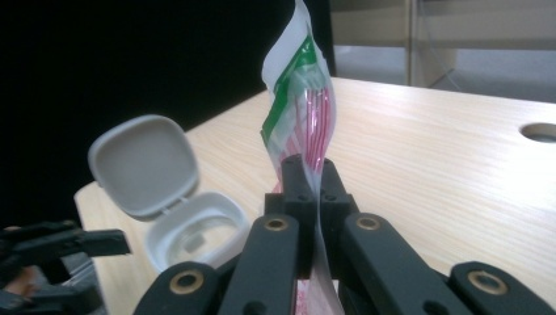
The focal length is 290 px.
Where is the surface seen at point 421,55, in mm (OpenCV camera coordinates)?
(851, -601, 1678)

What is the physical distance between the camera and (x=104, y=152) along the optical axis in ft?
0.69

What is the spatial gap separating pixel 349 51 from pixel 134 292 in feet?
7.56

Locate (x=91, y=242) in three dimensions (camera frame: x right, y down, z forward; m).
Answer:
(-0.156, 0.071, 0.236)

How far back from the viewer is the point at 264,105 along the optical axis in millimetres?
648

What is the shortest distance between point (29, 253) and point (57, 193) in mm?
964

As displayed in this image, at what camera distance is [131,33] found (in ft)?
2.91

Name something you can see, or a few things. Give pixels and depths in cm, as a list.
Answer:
- bag (298, 99): 11.5 cm
- open container (193, 232): 24.5 cm

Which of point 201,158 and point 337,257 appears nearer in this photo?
point 337,257

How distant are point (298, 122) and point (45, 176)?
1151mm

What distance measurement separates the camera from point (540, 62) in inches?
68.91

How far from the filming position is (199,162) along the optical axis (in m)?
0.51

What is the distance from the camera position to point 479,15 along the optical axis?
4.414ft

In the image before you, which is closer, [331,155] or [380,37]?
[331,155]

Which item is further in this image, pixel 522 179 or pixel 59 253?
pixel 522 179

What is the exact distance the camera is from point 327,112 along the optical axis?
0.11 metres

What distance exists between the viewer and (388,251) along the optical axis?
0.201 feet

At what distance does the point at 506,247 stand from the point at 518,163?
5.16 inches
